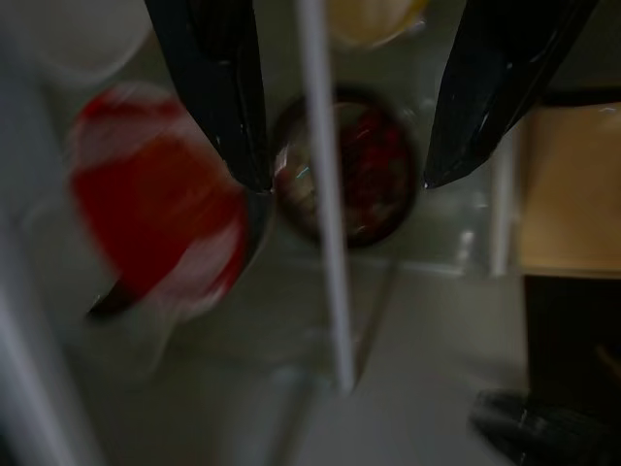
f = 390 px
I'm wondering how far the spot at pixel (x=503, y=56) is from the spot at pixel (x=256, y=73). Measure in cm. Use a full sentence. The segment joining the spot at pixel (x=256, y=73) and the spot at pixel (x=503, y=56) has a length of 4.6 cm.
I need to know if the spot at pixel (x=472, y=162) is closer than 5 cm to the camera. Nope.
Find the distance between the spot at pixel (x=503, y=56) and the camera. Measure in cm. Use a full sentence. Along the camera's viewing axis, the spot at pixel (x=503, y=56) is 6.7 cm out.
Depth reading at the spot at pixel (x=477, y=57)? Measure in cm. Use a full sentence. The camera depth at the spot at pixel (x=477, y=57) is 7.3 cm.
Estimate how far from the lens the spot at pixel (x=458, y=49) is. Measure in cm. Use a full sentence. Along the camera's viewing axis, the spot at pixel (x=458, y=49) is 8.0 cm out.
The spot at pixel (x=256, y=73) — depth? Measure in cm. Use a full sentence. Measured from the camera, the spot at pixel (x=256, y=73) is 7.8 cm away.
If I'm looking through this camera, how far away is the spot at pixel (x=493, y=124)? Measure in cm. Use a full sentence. The distance between the lens and the spot at pixel (x=493, y=124) is 7.6 cm.
